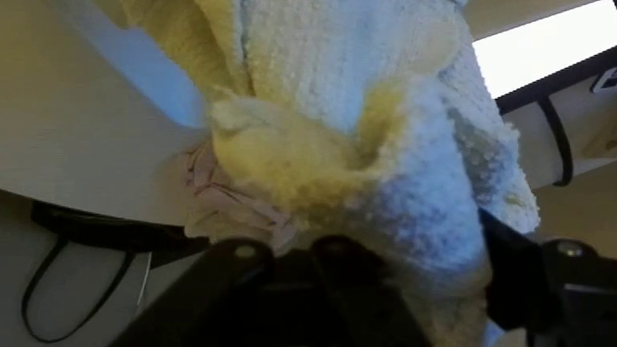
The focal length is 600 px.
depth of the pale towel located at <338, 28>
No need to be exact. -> 16 cm.
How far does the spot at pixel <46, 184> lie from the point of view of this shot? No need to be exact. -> 89 cm.
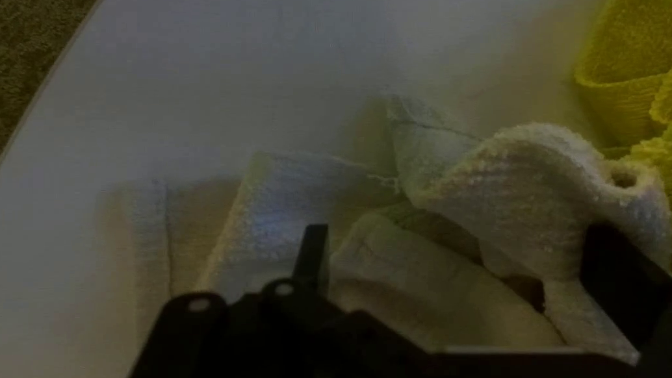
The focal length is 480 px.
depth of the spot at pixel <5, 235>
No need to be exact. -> 22 cm.
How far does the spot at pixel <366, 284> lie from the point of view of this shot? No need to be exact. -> 19 cm.
